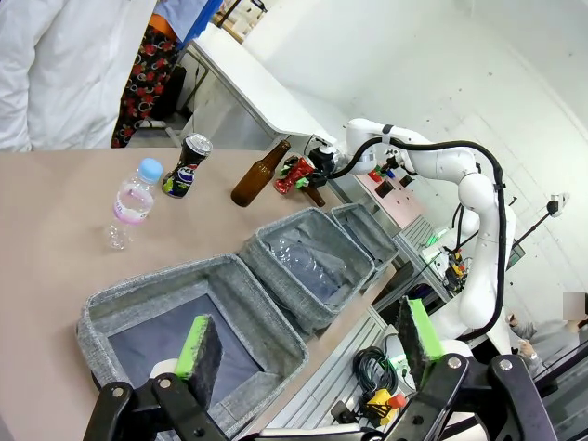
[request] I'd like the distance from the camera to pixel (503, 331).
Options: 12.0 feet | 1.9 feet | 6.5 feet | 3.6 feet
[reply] 6.5 feet
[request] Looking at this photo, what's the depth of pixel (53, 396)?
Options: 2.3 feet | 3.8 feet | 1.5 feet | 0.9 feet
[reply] 0.9 feet
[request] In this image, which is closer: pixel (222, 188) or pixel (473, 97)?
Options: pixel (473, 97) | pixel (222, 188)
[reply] pixel (222, 188)
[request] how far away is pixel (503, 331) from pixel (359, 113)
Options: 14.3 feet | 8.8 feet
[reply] 8.8 feet
